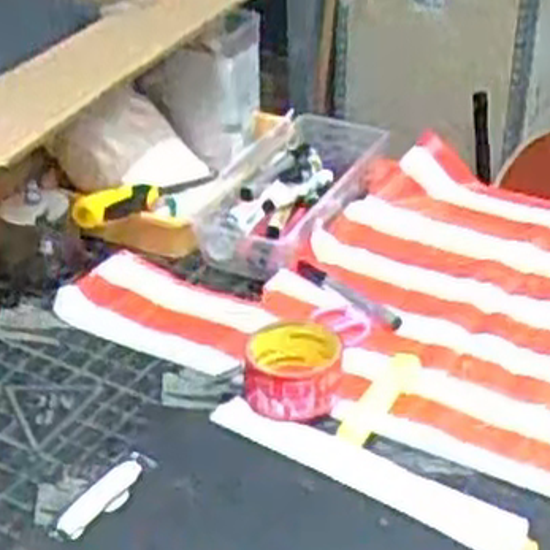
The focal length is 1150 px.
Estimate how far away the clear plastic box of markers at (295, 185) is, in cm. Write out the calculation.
Endpoints: (350, 121), (209, 265)
Physical size ≈ 21.9 cm
Size in the image = √((350 − 209)² + (265 − 121)²) = 202 px
Depth = focal length × physical size ÷ size in the image = 1150 × 21.9 ÷ 202 = 124.7 cm
